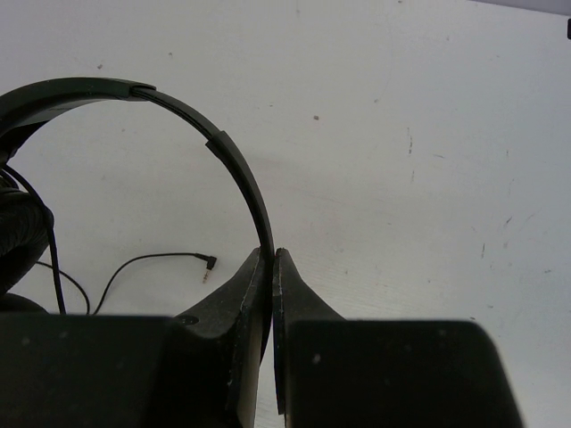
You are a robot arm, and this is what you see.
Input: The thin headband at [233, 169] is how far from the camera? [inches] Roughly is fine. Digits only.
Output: 5
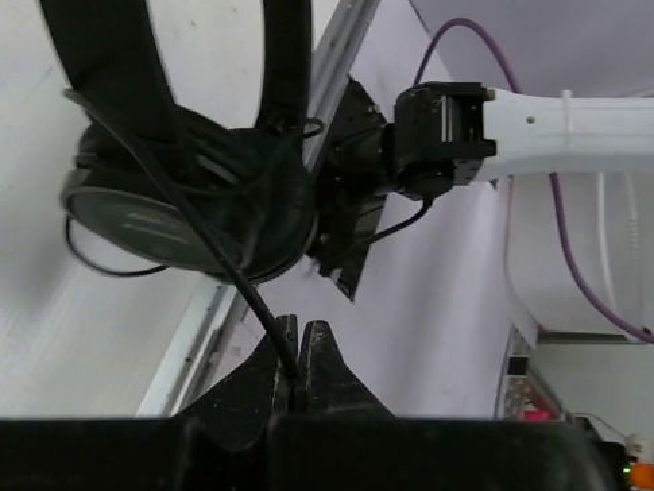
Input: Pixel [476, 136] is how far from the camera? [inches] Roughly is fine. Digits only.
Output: 17
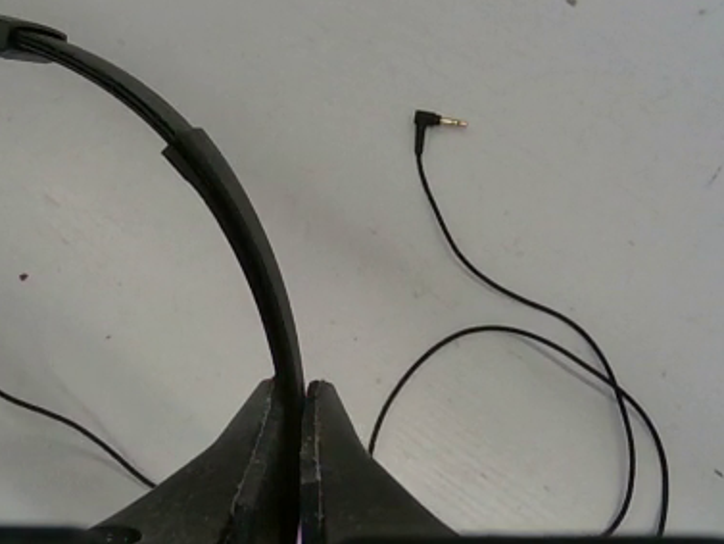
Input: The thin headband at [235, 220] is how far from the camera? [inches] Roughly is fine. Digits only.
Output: 5
